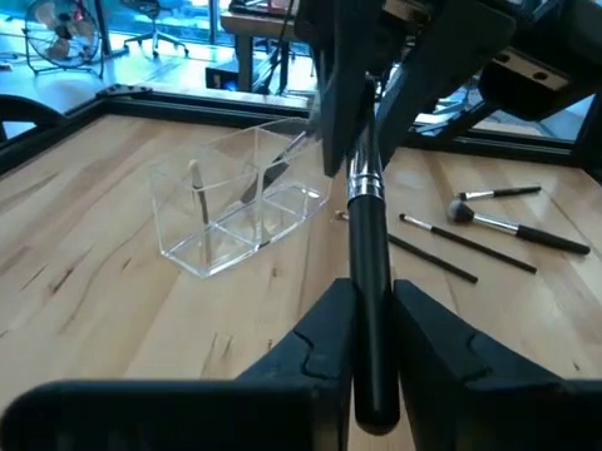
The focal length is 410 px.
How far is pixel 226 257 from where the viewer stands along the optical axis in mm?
353

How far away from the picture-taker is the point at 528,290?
0.338 metres

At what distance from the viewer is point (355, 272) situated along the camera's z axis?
10.9 cm

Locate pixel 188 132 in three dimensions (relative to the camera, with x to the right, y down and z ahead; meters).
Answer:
(-0.157, -0.132, 0.590)

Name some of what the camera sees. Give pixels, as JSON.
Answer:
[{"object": "holder", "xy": [241, 199]}]

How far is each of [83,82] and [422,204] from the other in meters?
3.812

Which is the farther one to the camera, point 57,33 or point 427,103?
point 57,33

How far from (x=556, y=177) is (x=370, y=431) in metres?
0.592

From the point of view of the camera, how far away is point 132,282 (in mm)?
321

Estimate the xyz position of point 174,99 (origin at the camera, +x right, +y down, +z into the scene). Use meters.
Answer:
(-0.196, -0.198, 0.658)

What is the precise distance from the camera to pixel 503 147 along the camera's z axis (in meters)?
0.588

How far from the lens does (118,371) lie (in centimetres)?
25.3

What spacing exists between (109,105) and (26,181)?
0.225m

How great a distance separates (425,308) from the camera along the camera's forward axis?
84 millimetres

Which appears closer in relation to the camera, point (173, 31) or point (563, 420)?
point (563, 420)

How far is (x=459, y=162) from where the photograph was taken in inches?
22.46

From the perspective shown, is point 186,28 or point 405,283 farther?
point 186,28

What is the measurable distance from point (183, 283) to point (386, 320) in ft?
0.828
